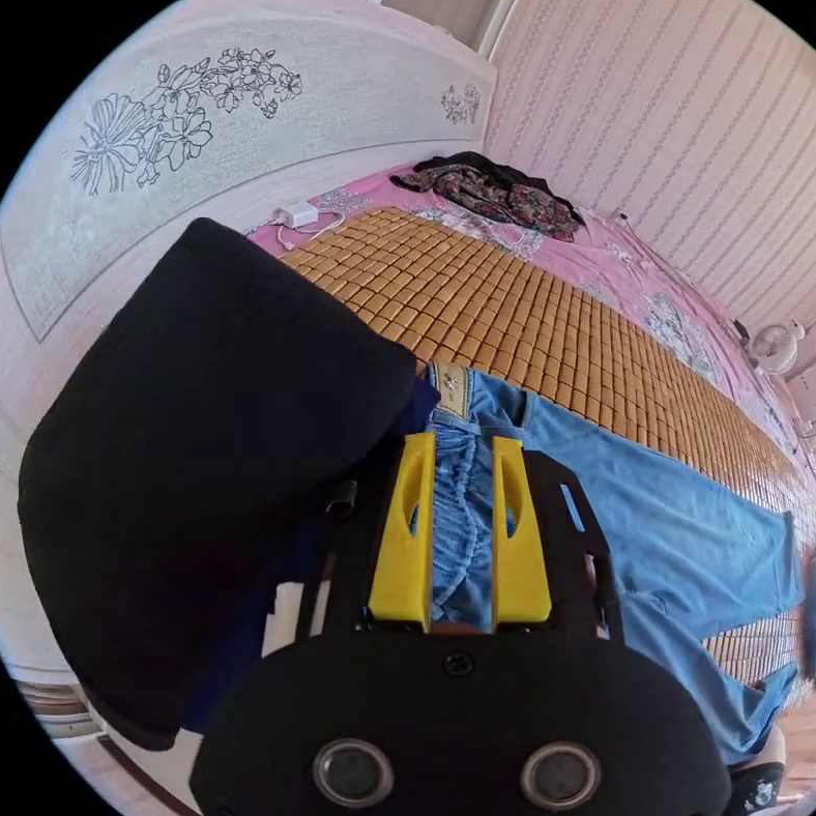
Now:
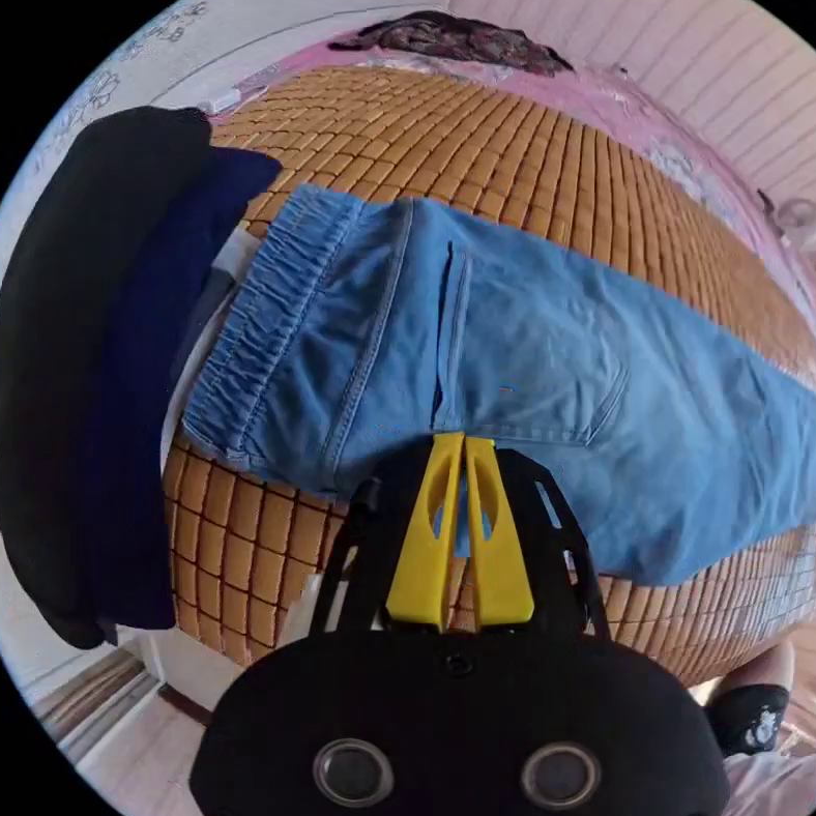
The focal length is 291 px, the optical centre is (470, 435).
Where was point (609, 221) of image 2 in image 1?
[622, 417]
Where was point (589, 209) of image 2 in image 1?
[609, 408]
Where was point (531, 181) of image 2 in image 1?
[569, 385]
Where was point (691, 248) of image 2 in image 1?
[680, 423]
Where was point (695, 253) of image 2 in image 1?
[683, 427]
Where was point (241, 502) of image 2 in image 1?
hidden
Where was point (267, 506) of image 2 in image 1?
hidden
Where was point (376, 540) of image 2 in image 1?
on the gripper
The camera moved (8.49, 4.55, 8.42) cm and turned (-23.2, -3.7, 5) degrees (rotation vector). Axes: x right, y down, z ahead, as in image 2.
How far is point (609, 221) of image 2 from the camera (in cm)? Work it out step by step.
In image 1: (622, 417)
Lens distortion: too large to triangulate
Depth by eye ≈ 26.3 cm
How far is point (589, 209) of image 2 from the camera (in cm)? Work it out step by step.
In image 1: (609, 408)
Lens distortion: too large to triangulate
Depth by eye ≈ 25.8 cm
